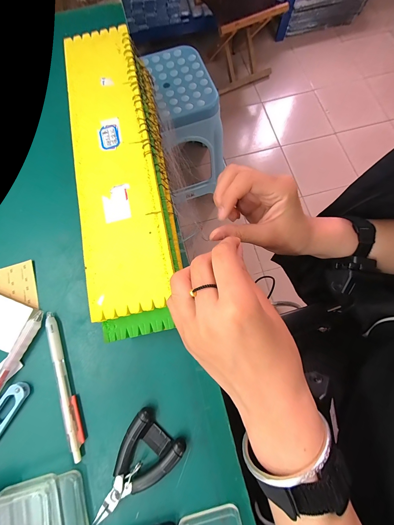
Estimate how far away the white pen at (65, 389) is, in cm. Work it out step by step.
Opposite edges: (48, 312), (81, 460)
True size parallel to the image plane ≈ 15.2 cm
Apparent size = √((81 − 48)² + (460 − 312)²) = 152 px
Focal length ≈ 230 px
Distance = focal length × true size / apparent size = 230 × 15.2 / 152 = 23.0 cm
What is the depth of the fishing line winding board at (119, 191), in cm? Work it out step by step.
Opposite edges: (102, 29), (134, 314)
True size parallel to the image plane ≈ 30.3 cm
Apparent size = √((134 − 102)² + (314 − 29)²) = 287 px
Distance = focal length × true size / apparent size = 230 × 30.3 / 287 = 24.3 cm
